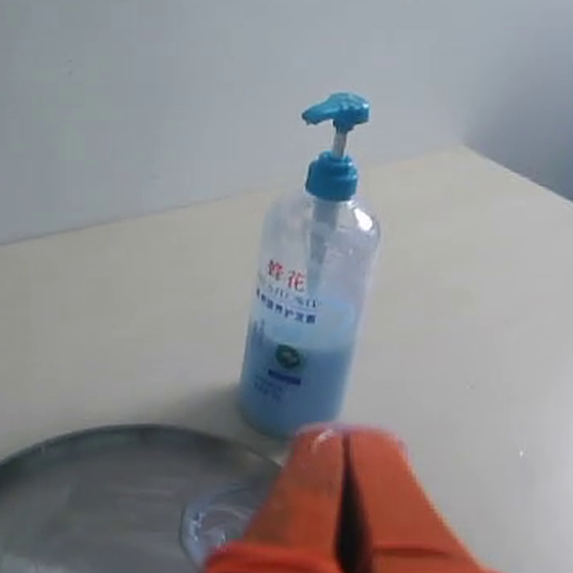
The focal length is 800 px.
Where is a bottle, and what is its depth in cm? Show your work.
Pixel: (310, 301)
Endpoints: (260, 253), (367, 277)
Apparent size = sqrt((367 - 260)^2 + (277 - 253)^2) = 110 px
Real size: about 7.6 cm
Depth = focal length * real size / apparent size = 800 * 7.6 / 110 = 55.3 cm
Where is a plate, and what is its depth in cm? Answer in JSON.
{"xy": [54, 552], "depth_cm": 49.3}
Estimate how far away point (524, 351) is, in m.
0.761
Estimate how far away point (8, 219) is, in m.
0.766
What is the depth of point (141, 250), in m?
0.809
